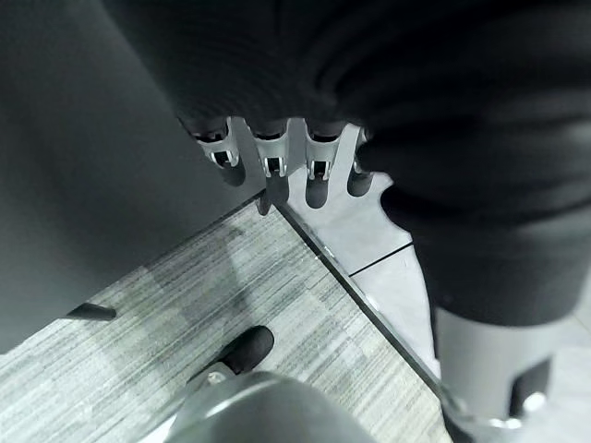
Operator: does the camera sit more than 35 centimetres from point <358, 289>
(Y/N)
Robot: Y
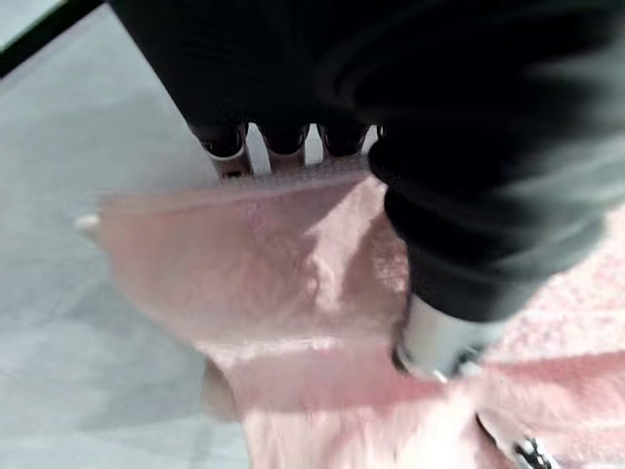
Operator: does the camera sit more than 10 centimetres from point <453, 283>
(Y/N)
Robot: N
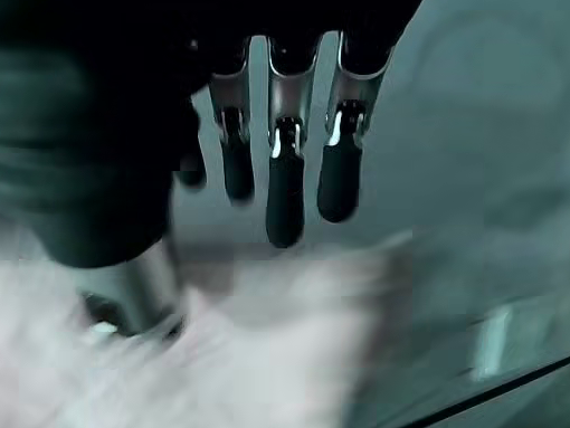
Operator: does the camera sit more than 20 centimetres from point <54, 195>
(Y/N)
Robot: N
